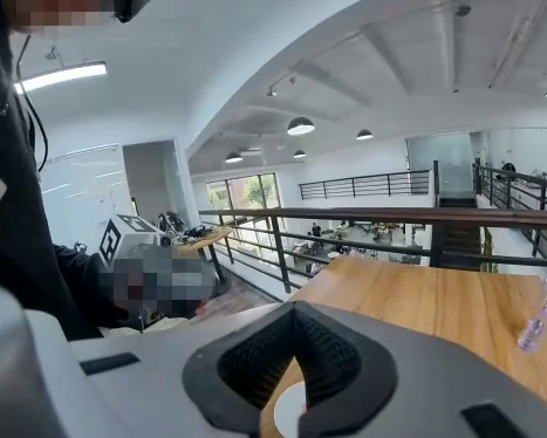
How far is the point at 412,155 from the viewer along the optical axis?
400.4 centimetres

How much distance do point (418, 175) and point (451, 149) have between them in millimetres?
1251

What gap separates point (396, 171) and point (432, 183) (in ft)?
3.515

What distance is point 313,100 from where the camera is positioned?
11.032 ft

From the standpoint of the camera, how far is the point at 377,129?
4.156 metres

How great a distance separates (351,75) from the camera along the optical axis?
8.670 feet

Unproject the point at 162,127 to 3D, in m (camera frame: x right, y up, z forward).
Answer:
(-1.612, 1.294, 2.255)

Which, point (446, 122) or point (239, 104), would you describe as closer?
point (239, 104)

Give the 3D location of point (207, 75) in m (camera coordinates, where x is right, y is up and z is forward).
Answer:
(-0.806, 1.636, 1.734)

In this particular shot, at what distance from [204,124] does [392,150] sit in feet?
15.466

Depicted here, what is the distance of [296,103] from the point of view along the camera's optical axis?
3.466 meters

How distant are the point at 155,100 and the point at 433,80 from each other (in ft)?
16.536

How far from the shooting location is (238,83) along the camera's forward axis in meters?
1.344

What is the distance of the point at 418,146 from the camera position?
3.835 m

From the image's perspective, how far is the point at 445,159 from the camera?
3.388m

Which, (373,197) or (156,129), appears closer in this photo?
(156,129)

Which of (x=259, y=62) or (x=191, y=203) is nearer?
(x=259, y=62)
